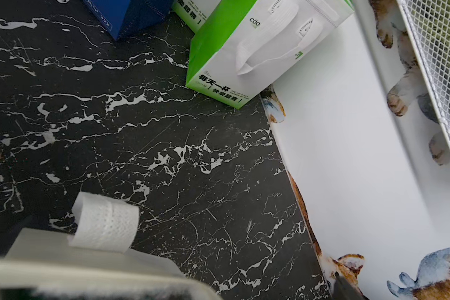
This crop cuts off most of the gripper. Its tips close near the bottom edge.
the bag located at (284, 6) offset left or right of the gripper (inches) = 1 to the right
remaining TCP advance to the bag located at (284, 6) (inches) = 11
